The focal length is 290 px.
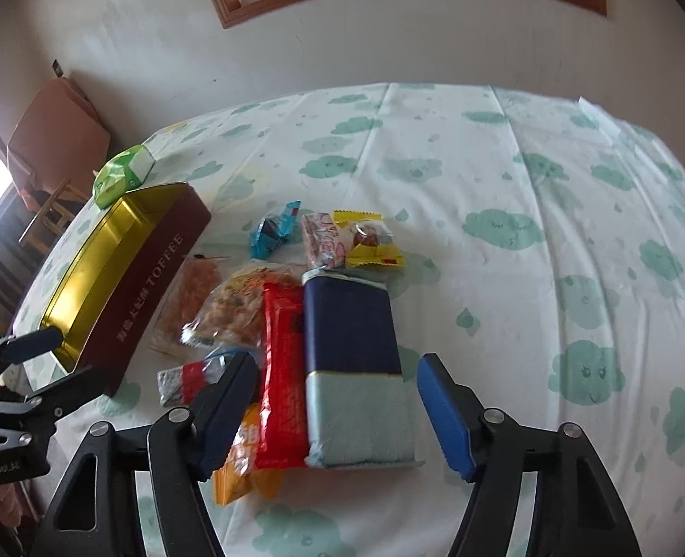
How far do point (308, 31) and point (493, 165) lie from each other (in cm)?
107.9

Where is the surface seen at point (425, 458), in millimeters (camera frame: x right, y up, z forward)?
(46, -98, 135)

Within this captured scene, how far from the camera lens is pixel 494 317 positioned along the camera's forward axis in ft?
0.565

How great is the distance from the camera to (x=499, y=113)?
1.036ft

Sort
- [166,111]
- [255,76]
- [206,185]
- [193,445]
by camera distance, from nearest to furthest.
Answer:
1. [193,445]
2. [206,185]
3. [255,76]
4. [166,111]

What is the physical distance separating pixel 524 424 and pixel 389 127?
0.346 meters

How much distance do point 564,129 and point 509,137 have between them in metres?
0.115

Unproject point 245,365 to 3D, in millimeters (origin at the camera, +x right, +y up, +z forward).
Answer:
(-36, -33, 102)

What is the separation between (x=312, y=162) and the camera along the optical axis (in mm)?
320

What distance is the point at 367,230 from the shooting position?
0.205 meters

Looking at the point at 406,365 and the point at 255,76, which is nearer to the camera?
the point at 406,365

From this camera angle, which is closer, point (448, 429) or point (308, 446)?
point (448, 429)

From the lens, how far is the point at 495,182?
241 mm

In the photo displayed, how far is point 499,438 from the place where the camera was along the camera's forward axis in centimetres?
6.2

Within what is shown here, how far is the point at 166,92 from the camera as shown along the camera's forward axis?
121.9cm

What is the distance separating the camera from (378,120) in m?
0.351

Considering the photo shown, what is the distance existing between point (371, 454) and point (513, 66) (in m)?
1.197
